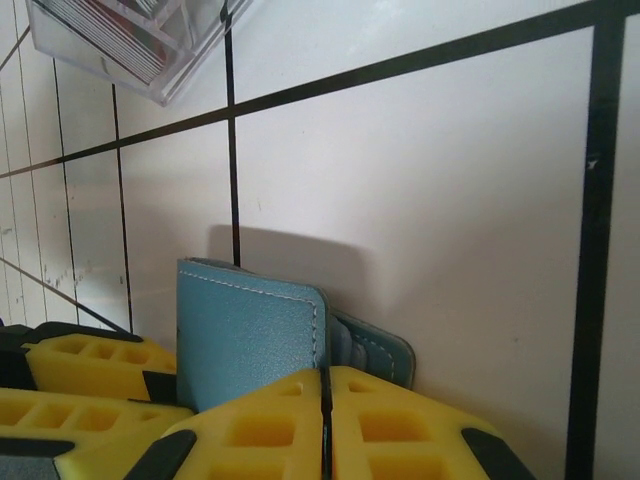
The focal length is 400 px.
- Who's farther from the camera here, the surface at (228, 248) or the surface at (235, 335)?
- the surface at (228, 248)
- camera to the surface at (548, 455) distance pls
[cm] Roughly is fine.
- 7 centimetres
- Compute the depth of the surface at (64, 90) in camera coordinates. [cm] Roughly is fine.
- 25 centimetres
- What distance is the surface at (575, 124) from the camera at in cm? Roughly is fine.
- 6 centimetres
